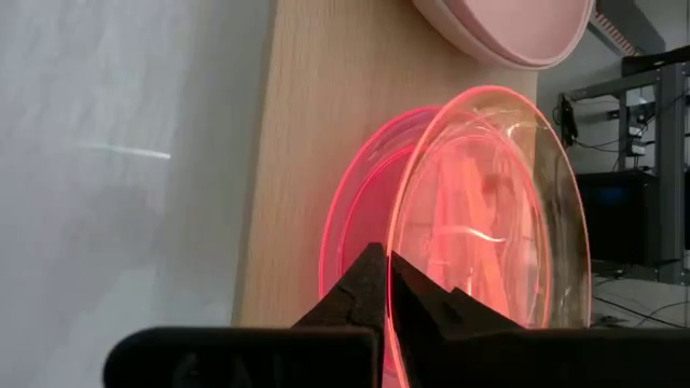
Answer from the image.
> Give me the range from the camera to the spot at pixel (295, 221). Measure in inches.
5.4 in
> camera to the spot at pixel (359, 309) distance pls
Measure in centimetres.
6.5 cm
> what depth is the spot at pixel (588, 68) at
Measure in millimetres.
2459 mm
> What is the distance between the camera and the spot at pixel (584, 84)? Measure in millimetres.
2425 mm
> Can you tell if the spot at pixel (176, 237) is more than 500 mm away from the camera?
no
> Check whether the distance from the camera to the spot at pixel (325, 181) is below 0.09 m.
no
